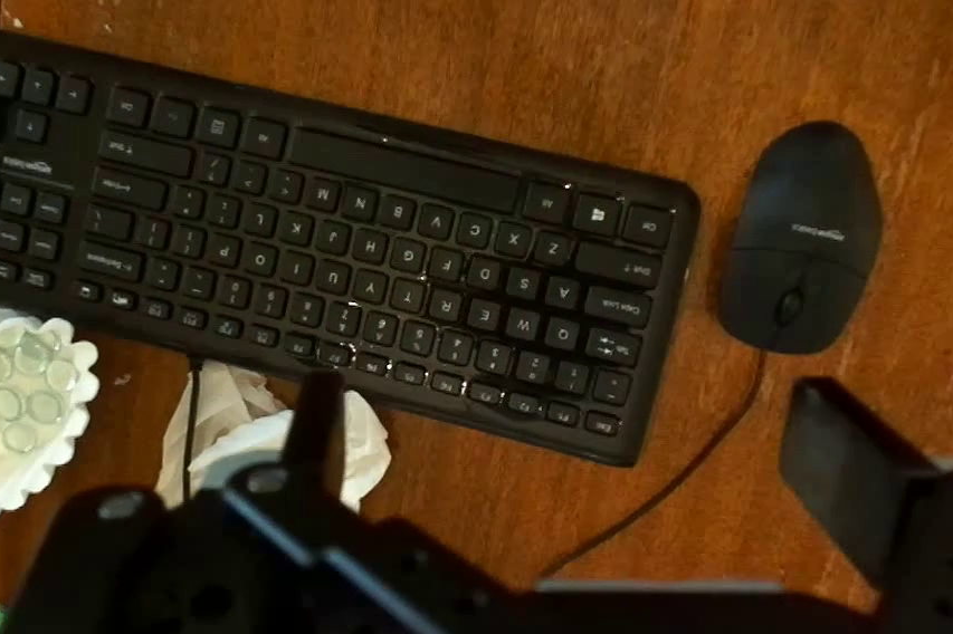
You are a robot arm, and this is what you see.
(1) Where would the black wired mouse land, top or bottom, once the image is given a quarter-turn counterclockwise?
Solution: top
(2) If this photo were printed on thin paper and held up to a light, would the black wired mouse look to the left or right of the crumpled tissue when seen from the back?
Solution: left
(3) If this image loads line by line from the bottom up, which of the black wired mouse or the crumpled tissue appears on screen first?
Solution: the crumpled tissue
